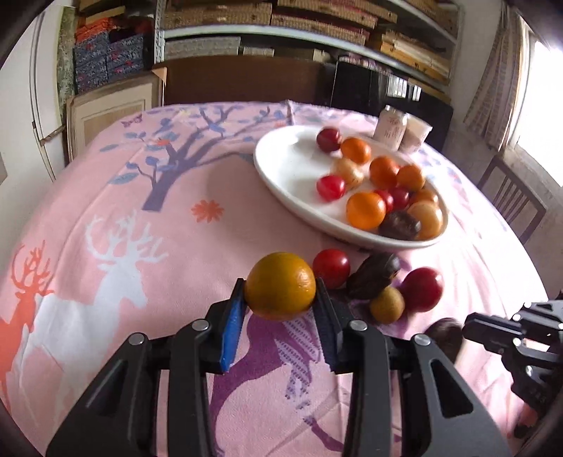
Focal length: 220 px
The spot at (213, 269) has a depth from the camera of 6 in.
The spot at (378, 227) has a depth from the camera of 8 in.
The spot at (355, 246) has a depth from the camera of 8 in.
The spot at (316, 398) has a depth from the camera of 4 in.
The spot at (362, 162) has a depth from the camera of 11 in.
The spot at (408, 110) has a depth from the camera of 39 in.
